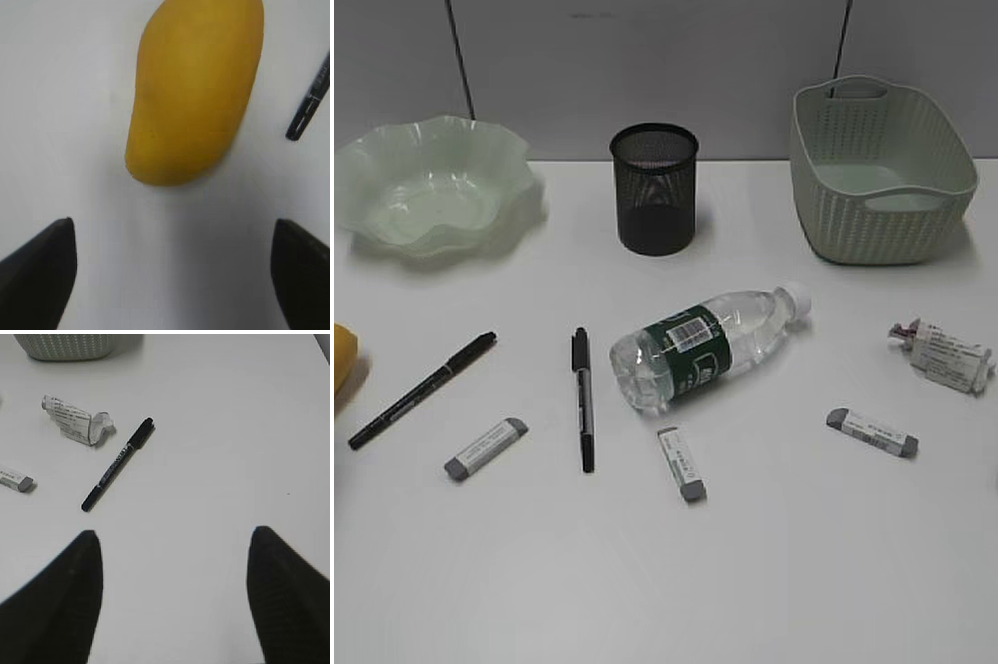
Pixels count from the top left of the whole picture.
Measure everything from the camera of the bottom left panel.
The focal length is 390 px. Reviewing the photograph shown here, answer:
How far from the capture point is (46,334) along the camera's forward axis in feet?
1.58

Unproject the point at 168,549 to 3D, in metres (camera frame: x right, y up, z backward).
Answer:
(0.003, -0.047, -0.370)

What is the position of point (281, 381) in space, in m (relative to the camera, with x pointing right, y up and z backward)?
(0.152, 0.153, -0.505)

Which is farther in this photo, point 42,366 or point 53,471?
point 42,366

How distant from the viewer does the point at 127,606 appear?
341 mm

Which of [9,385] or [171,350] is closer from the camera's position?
[9,385]

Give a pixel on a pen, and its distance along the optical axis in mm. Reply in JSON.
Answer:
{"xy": [117, 464], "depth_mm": 419}

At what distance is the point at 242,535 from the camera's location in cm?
37.7

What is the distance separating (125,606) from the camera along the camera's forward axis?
0.34m

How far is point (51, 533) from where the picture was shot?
1.251 feet

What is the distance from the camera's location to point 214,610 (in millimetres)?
338

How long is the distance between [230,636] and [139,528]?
12.6 centimetres

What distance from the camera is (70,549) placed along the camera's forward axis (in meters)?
0.10

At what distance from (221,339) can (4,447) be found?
12.96 inches

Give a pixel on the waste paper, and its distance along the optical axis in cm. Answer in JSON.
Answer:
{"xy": [76, 418], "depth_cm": 42.3}

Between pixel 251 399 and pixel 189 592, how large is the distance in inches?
10.34

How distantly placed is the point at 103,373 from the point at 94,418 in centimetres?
11.9

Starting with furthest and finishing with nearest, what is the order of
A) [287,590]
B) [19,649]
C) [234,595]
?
[234,595]
[287,590]
[19,649]

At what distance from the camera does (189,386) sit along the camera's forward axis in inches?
19.73
